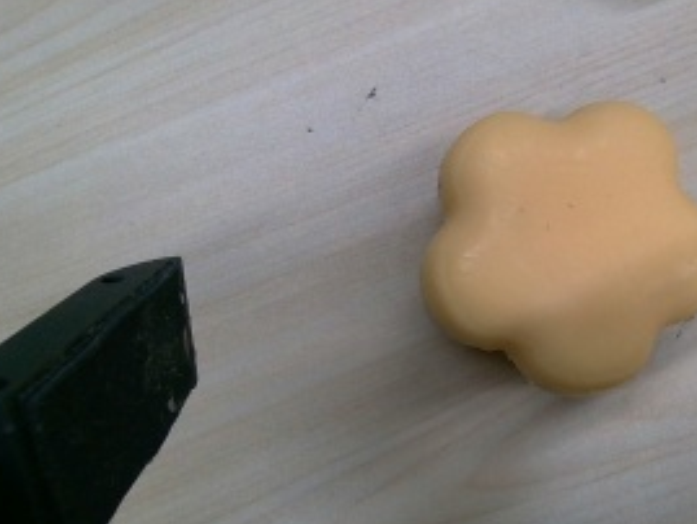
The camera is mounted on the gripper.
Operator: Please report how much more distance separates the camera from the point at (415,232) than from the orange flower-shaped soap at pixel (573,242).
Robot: 1.5 inches
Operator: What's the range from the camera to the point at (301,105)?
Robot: 6.2 inches
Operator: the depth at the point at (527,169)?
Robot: 4.5 inches
